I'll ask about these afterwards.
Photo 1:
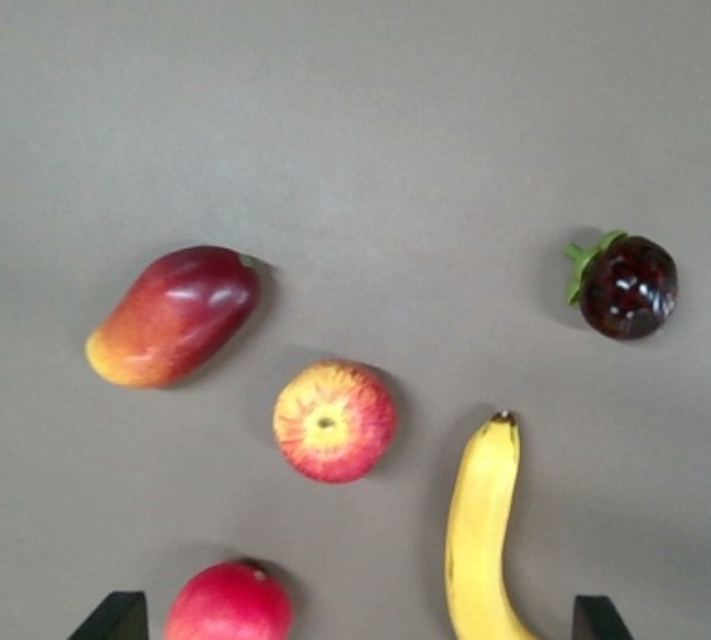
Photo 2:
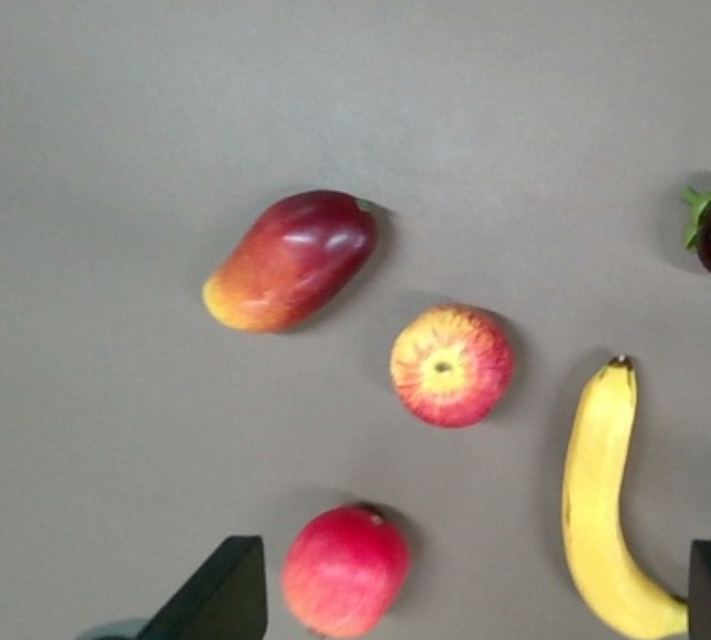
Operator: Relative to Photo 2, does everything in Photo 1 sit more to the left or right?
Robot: Left
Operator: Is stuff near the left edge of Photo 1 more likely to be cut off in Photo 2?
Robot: No
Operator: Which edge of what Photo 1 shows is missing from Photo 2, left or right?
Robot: Right
